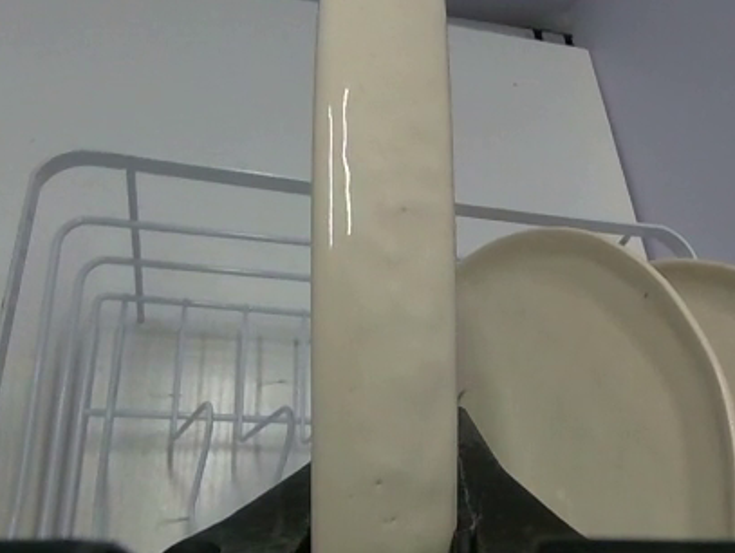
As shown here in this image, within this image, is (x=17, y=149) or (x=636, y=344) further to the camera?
(x=17, y=149)

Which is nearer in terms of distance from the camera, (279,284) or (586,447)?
(586,447)

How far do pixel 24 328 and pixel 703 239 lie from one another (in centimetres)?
40.0

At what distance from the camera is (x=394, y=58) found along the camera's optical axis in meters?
0.09

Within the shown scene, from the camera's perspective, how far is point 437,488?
0.08 m

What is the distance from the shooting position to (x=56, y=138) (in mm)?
428

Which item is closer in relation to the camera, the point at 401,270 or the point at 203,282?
the point at 401,270

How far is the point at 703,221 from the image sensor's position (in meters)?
0.45

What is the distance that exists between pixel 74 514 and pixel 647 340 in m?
0.27

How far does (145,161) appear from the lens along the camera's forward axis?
0.30 meters

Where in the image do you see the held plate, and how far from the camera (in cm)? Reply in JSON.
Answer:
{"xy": [380, 264], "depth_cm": 8.0}

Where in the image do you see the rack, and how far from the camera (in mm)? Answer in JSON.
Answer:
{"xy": [82, 318], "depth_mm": 379}

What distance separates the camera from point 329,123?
0.09 metres

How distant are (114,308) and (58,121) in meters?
0.12

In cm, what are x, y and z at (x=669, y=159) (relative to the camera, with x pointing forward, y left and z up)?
(48.4, -21.1, 8.2)

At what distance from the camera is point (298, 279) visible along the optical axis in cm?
41.6

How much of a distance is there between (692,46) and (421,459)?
47.7 cm

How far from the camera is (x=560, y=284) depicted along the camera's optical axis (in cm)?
26.7

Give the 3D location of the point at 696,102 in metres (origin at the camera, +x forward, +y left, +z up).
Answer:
(0.460, -0.218, 0.116)
